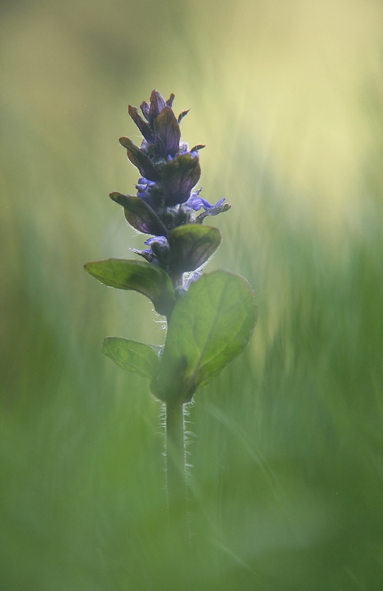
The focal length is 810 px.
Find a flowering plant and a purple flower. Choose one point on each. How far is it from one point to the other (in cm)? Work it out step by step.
Flowering plant: at (176, 276), depth ≈ 24.5 cm
Purple flower: at (201, 202), depth ≈ 25.1 cm
Offset across the image ≈ 2.4 cm
Depth offset = 25.1 - 24.5 = 0.6 cm
Total distance = sqrt(offset across the image^2 + depth offset^2) = sqrt(2.4^2 + 0.6^2) = 2.5 cm
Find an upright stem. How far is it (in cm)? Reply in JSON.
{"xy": [175, 462], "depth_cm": 21.9}
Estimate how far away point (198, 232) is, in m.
0.228
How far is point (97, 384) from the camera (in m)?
0.296
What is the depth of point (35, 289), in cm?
33.4
